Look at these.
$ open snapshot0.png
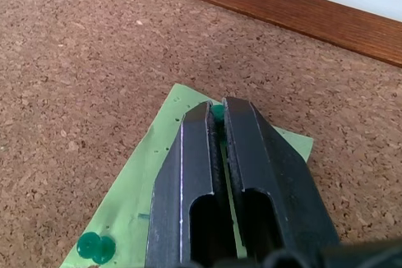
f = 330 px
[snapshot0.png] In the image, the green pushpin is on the left.
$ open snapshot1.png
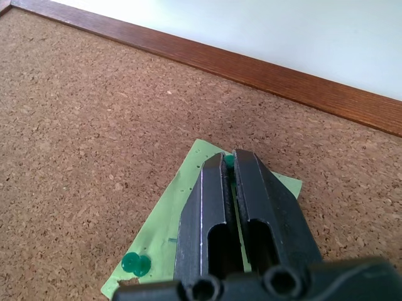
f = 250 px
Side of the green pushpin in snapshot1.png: left.
